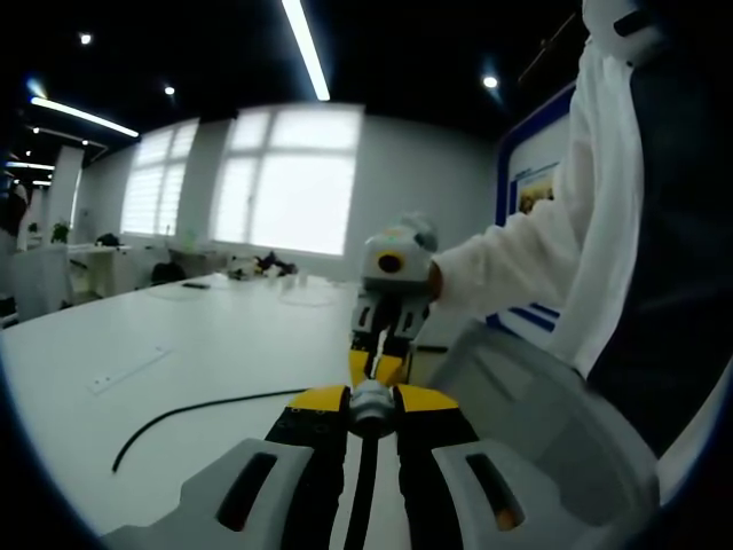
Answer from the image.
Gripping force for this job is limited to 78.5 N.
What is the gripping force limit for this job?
78.5 N
depth from camera for the spot at (305,99)
around 88.4 inches
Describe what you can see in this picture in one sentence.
Two grey grippers with yellow-tipped jaws meet at a small metallic part with a black cable, beside a long white table in a bright office, with a person in a white sleeve holding the far gripper.
I'd like the distance from the camera to the point at (370,403).
around 3.7 inches
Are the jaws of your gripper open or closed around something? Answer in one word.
Closed
Find the real distance, not the image one, between the spot at (534,370) and the point at (370,403).
around 10.1 inches
What depth would a depth sensor at the camera report for the spot at (502,413)?
around 9.4 inches
